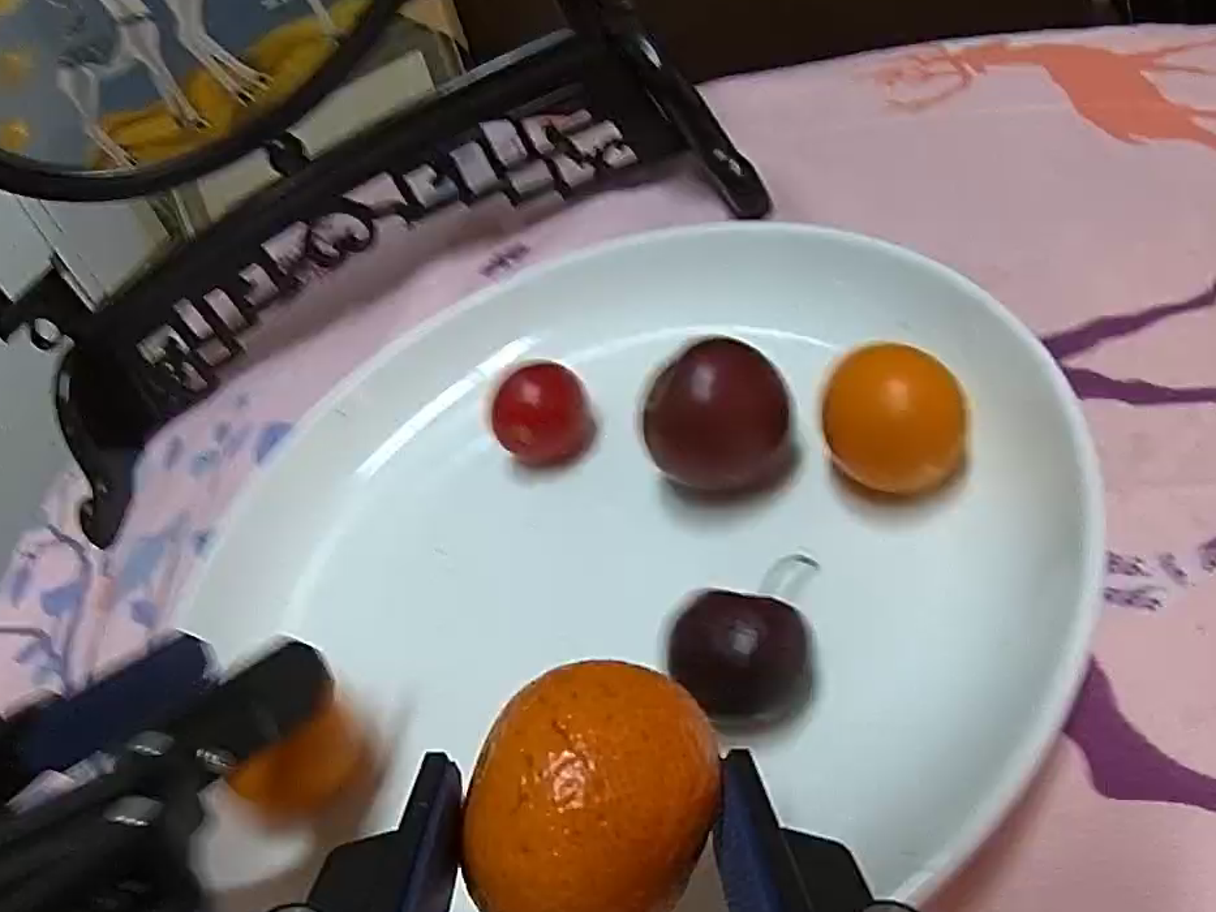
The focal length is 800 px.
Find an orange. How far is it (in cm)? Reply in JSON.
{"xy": [592, 800], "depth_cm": 10.7}
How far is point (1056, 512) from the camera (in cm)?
14.4
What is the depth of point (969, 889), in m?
0.13
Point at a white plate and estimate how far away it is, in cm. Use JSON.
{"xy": [441, 571], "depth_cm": 24.0}
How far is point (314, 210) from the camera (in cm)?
35.4
